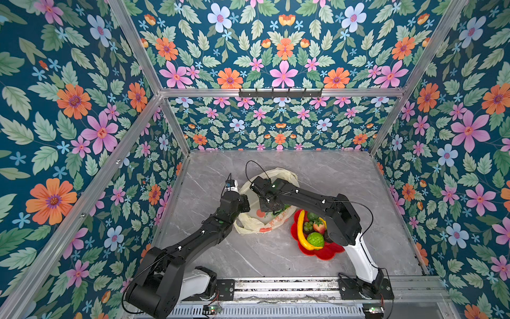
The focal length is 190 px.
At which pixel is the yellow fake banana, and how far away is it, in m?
(305, 241), 0.822 m
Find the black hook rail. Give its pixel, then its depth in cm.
(272, 94), 93.2 cm
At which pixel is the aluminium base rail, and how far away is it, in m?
(301, 288), 0.768 m
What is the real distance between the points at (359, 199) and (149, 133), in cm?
108.6
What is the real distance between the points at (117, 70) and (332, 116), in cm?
98.7
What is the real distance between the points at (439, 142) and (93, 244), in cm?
131.7
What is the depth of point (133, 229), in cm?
81.4
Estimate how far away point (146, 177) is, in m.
0.900
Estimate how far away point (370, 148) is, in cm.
125.0
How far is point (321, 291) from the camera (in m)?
0.764
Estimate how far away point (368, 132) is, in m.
1.168
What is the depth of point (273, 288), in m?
0.768
